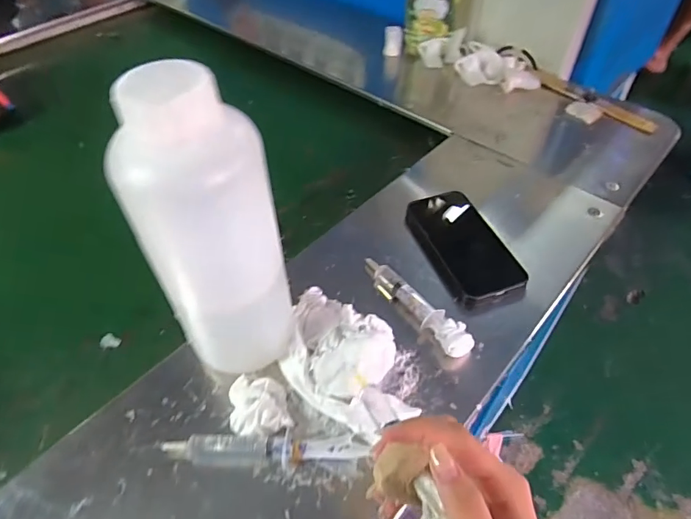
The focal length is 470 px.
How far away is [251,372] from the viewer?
0.41m

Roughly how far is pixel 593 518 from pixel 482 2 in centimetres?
103.6

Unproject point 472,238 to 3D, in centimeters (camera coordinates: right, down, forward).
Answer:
(13.3, -2.2, 49.4)

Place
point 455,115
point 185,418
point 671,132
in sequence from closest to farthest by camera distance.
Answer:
point 185,418
point 671,132
point 455,115

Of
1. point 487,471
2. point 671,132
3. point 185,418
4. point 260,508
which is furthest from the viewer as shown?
point 671,132

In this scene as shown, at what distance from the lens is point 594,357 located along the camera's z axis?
1.24m

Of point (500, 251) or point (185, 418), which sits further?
point (500, 251)

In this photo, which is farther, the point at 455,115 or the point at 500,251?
the point at 455,115

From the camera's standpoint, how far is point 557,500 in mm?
1026

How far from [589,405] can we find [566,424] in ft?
0.53

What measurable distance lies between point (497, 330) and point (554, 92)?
17.23 inches

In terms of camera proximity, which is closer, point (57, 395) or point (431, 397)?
point (431, 397)

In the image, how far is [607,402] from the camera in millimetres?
1214

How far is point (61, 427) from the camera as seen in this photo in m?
0.42

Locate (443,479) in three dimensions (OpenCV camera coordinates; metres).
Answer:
(0.051, 0.114, 0.245)

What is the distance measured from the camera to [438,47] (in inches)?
29.78

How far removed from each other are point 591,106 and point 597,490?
0.83 metres

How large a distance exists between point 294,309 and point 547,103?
52.3 centimetres

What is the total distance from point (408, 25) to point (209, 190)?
2.049 feet

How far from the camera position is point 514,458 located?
1079 mm

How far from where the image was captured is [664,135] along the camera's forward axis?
611mm

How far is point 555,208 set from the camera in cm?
54.5

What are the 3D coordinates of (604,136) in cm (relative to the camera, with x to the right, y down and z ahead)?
(35.6, -16.9, 65.1)
